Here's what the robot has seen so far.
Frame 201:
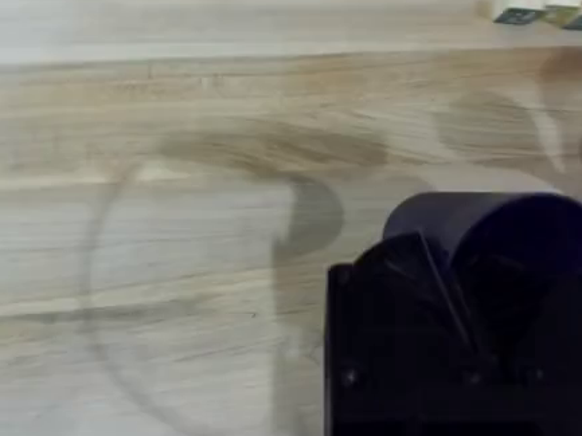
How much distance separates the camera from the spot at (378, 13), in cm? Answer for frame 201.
Around 39.6 centimetres.
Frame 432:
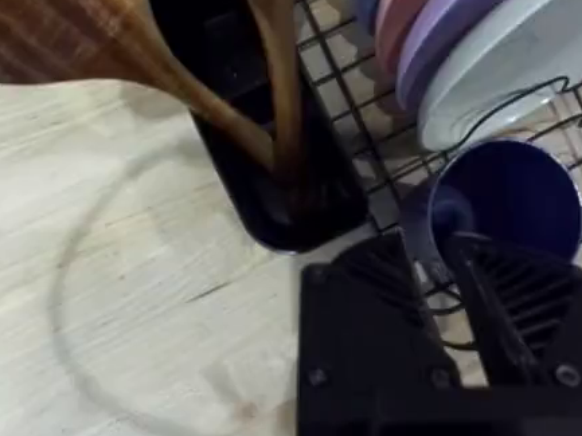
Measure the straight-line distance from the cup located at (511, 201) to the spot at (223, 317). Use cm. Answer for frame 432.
Around 19.8 centimetres.
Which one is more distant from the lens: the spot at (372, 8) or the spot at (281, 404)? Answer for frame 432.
The spot at (281, 404).
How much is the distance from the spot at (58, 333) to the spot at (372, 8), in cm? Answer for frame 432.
Around 28.1 centimetres.
